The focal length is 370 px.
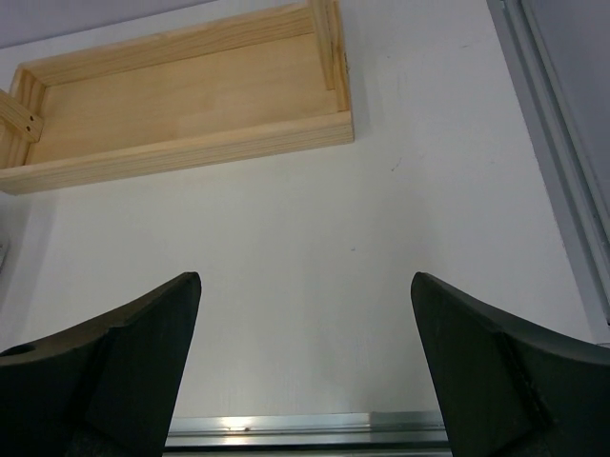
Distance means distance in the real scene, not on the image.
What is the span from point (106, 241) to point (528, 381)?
1.910 feet

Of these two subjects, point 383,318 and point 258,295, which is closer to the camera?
point 383,318

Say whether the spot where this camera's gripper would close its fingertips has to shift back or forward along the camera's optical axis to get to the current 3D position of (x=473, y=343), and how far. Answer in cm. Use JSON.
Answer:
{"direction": "back", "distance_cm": 5.4}

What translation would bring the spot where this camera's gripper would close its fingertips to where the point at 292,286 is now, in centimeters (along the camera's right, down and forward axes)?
(-1.9, 4.8, 31.9)

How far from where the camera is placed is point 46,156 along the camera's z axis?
2.041 feet

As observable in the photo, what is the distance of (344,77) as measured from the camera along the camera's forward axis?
1.656 feet

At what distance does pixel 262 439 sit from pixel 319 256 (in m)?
0.219

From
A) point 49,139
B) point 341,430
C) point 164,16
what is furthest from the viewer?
point 164,16

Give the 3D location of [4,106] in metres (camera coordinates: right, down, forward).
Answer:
(-0.481, -0.200, 0.584)

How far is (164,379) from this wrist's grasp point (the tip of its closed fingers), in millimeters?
61

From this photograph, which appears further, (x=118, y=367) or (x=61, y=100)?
(x=61, y=100)

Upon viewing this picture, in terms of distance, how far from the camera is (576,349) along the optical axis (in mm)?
73

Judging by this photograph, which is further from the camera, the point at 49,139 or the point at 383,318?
the point at 49,139

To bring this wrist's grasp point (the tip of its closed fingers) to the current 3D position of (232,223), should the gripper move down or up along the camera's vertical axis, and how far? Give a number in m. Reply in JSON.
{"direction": "up", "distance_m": 0.032}

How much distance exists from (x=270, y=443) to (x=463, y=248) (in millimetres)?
314

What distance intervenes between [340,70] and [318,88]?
6.4 centimetres

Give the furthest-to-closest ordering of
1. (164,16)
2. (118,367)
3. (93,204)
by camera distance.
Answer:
1. (164,16)
2. (93,204)
3. (118,367)

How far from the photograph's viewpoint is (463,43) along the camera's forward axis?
0.551 meters

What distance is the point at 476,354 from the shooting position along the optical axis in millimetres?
94

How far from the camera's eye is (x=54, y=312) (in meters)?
0.517

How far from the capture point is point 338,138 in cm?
51.4

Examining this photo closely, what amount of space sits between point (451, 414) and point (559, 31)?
2.039 feet

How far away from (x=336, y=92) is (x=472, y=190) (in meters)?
0.220

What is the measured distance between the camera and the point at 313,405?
0.415 meters

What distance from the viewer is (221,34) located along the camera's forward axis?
0.605 meters

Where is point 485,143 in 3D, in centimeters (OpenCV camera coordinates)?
(23.3, -11.8, 48.8)

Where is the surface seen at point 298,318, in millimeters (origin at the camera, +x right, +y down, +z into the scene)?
(-12, 104, 452)
